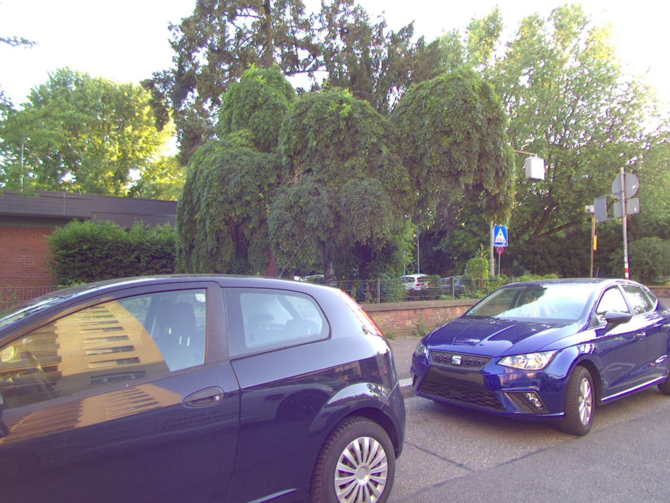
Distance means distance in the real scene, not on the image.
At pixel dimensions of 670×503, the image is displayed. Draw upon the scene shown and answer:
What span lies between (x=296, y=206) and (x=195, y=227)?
113 inches

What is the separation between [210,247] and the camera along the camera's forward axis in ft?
32.5

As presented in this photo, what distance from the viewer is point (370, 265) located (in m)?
11.5

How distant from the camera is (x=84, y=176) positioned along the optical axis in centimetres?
3831

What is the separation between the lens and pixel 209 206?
31.4 feet

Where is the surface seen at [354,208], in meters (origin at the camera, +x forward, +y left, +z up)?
(8.83, -0.36, 0.81)

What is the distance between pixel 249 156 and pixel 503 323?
6.89 meters

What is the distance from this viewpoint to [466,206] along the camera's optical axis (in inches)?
1275

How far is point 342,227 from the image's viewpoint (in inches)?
359

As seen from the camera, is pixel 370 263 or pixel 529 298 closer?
pixel 529 298

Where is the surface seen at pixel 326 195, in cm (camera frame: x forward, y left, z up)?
(929, 18, 112)

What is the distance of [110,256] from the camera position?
13064 mm

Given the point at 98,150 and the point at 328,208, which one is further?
the point at 98,150

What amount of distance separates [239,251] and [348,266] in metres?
2.84

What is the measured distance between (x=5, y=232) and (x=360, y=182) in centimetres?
1238

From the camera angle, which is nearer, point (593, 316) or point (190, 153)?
point (593, 316)

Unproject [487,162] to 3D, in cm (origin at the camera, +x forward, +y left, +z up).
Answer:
(934, -309, 175)

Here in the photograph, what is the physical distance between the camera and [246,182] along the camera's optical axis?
31.4ft

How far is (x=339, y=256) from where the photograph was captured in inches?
468

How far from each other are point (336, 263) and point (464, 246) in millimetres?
35225

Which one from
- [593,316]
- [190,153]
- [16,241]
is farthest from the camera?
[16,241]

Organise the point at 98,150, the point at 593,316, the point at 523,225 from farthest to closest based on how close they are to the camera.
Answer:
the point at 98,150 → the point at 523,225 → the point at 593,316

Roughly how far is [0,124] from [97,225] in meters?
5.56
